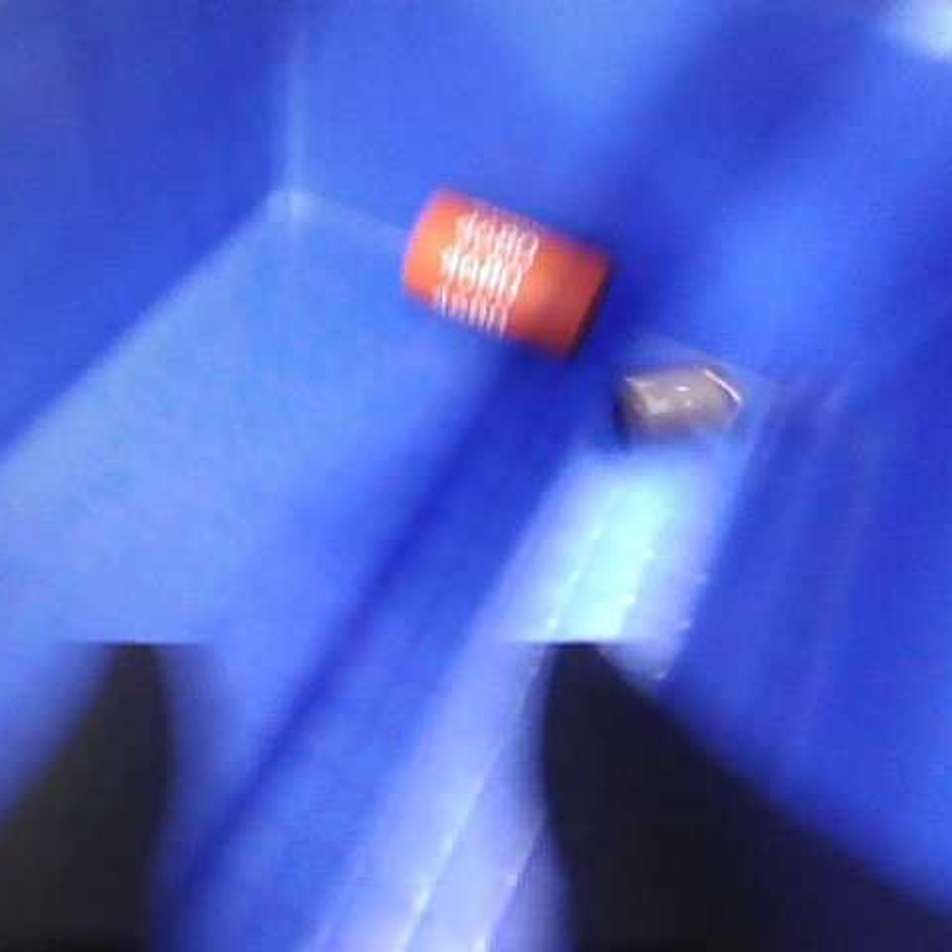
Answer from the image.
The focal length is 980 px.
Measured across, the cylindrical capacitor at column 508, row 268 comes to 4.8 cm.
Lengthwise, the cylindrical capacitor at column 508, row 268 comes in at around 8.5 cm.
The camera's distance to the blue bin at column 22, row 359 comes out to 33.4 cm.
